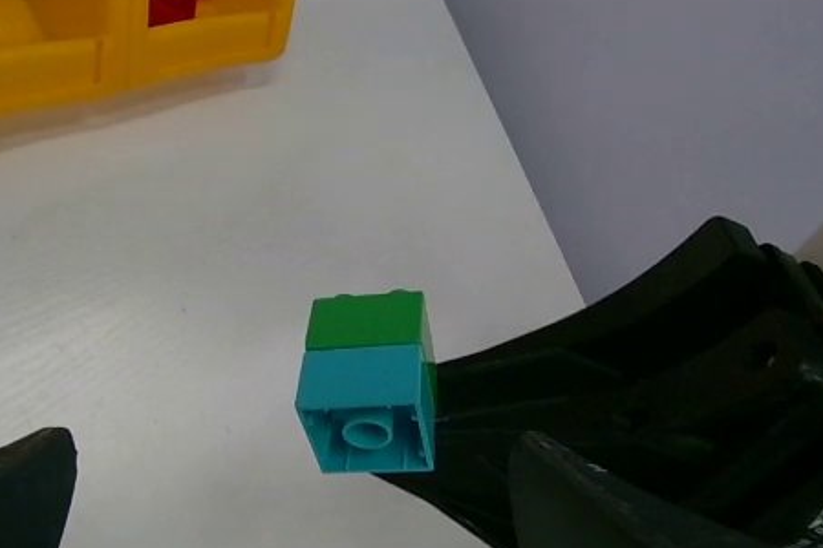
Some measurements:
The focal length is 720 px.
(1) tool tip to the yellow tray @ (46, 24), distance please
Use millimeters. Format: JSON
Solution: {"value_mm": 299}
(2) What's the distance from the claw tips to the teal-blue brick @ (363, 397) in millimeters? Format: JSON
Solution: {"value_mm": 33}
